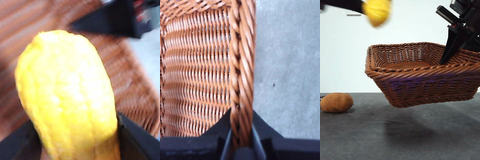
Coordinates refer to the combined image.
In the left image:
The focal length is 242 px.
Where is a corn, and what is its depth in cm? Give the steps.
Location: (67, 114)
Edges: (35, 128), (115, 108)
Size in the image = √((115 - 35)² + (128 - 108)²) = 82 px
Actual size ≈ 4.3 cm
Distance = focal length × actual size / size in the image = 242 × 4.3 / 82 = 12.7 cm
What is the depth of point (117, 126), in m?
0.134
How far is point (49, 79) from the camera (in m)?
0.111
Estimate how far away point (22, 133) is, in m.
0.124
